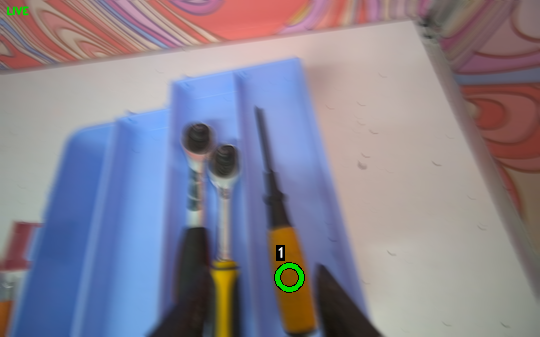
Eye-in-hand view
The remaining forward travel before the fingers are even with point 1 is 0.009 m.
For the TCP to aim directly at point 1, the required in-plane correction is 0.018 m right and 0.014 m down.
